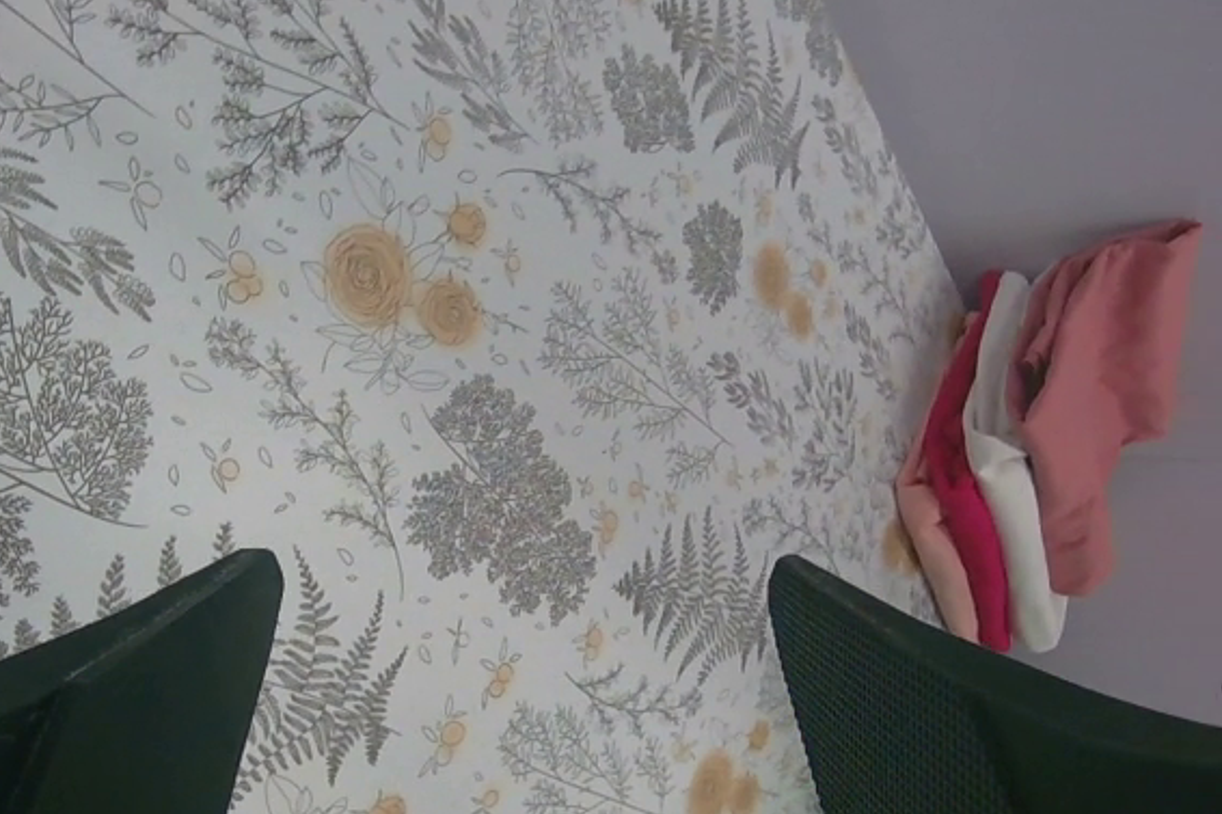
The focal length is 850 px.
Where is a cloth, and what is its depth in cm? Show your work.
Location: (1095, 361)
Edges: (1059, 592), (1115, 238)
Apparent size = √((1115 − 1059)² + (592 − 238)²) = 358 px
True size ≈ 29.0 cm
Distance from the camera = focal length × true size ÷ apparent size = 850 × 29.0 ÷ 358 = 68.9 cm
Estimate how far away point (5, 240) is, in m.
0.246
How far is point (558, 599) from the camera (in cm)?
41.0
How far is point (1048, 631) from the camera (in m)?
0.724
